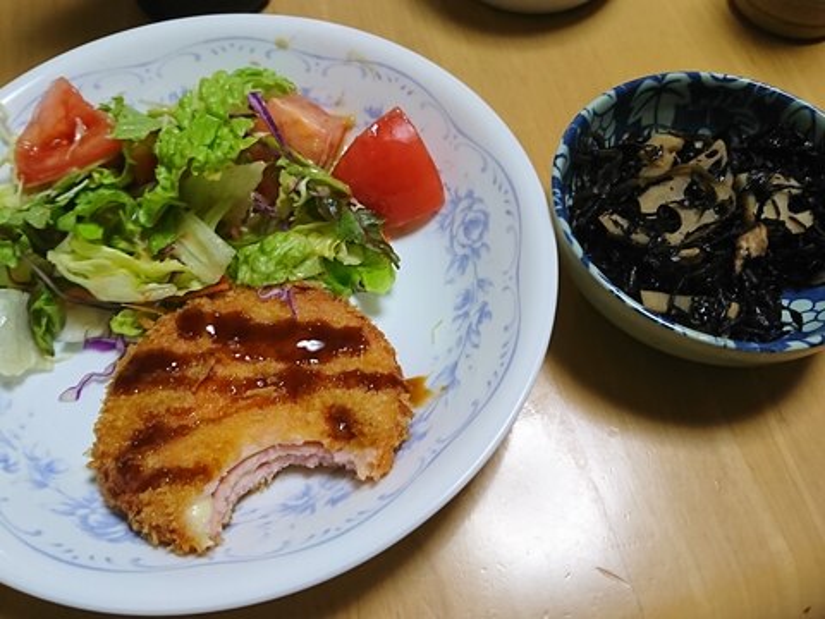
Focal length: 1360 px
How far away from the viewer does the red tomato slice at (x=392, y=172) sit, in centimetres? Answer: Estimated at 42.7 cm.
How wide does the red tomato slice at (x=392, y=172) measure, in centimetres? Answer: That'd be about 3.4 cm.
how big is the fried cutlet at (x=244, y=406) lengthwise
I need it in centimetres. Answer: Somewhere around 9.0 cm.
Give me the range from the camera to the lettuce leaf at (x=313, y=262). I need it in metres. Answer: Somewhere near 0.427 m.
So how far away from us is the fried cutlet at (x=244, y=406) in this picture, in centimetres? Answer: Approximately 38.2 cm.
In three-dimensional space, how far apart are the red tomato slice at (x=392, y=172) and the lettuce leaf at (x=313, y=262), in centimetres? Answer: Looks like 3.8 cm.
